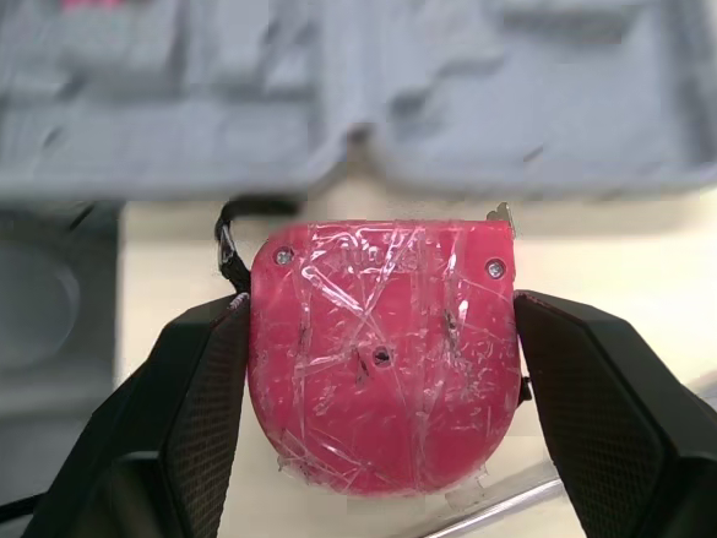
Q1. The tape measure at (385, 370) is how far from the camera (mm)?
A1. Its depth is about 96 millimeters.

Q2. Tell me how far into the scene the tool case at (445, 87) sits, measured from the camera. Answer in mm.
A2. Approximately 159 millimeters.

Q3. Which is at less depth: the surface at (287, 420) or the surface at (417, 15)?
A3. The surface at (287, 420) is in front.

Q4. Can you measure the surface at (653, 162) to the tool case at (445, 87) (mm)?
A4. It comes to 73 millimeters.

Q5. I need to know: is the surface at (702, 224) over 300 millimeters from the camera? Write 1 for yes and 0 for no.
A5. 0

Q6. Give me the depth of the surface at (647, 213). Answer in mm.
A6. Roughly 164 millimeters.

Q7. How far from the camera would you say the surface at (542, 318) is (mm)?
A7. Depth: 93 millimeters.

